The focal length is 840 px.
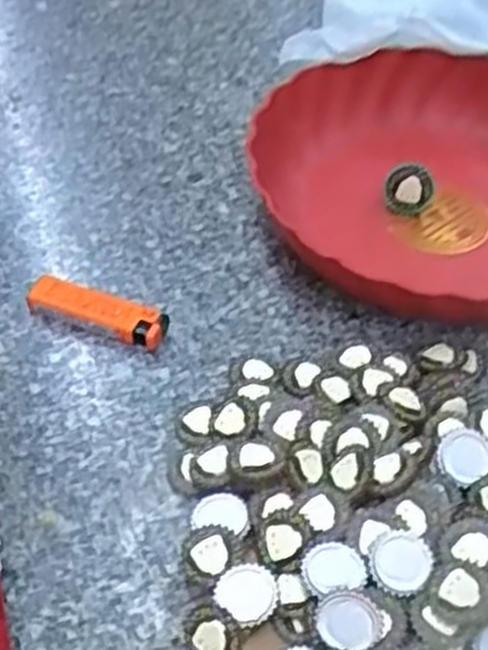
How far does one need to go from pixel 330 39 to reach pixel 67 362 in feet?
0.947

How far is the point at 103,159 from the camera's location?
1.951 feet

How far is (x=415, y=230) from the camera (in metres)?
0.554

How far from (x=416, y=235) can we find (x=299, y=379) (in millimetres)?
150

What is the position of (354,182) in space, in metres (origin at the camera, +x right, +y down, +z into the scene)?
(0.073, -0.093, 0.571)

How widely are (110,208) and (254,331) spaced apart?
139 millimetres

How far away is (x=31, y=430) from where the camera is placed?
441 mm

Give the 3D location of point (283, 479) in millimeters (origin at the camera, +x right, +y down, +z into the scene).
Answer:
(18, 72, 388)

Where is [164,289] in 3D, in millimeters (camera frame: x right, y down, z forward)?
(-47, -20, 512)

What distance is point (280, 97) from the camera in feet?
1.874

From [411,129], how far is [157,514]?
34.7cm

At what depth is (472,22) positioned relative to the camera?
609 millimetres

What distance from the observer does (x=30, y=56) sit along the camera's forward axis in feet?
2.230

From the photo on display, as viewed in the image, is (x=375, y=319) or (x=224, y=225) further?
(x=224, y=225)

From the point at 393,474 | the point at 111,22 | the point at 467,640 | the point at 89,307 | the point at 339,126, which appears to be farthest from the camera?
the point at 111,22

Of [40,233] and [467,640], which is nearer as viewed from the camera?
[467,640]

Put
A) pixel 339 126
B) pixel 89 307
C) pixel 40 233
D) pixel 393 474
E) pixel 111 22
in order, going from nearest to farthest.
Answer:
1. pixel 393 474
2. pixel 89 307
3. pixel 40 233
4. pixel 339 126
5. pixel 111 22

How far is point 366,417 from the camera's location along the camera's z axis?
0.407 metres

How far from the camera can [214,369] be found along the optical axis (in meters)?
0.471

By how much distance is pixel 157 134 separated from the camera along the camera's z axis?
0.616 meters

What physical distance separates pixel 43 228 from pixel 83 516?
21.3cm

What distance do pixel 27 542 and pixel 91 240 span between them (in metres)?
0.213

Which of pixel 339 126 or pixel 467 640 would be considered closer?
pixel 467 640
